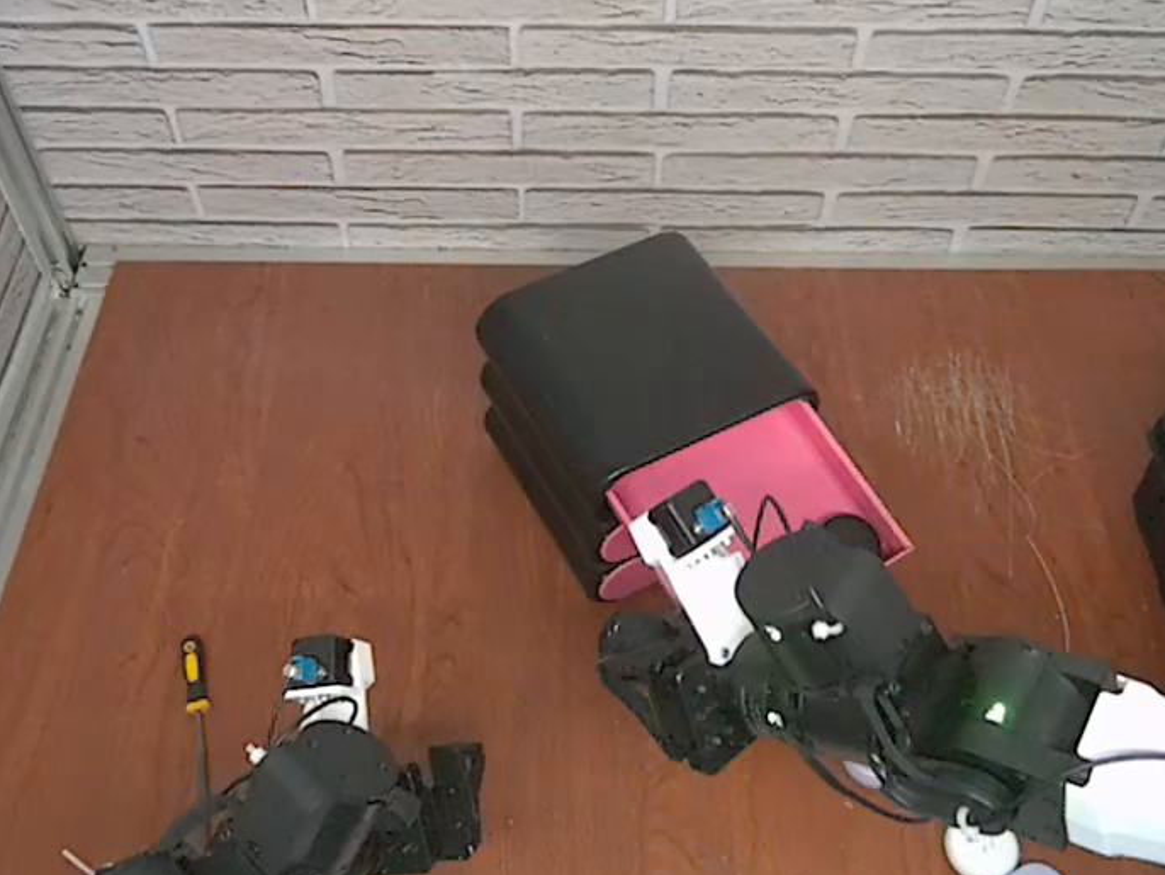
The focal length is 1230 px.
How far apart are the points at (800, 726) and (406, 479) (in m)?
0.525
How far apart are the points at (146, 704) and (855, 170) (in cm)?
78.5
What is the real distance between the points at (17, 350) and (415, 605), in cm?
51.5
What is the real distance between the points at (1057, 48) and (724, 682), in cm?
71.1
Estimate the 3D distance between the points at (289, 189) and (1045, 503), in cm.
76.2
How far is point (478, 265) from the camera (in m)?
1.248
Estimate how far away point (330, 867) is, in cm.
63.0
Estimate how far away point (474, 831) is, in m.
0.736
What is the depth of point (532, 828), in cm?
88.1
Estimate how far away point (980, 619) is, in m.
0.987
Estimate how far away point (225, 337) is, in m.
1.170
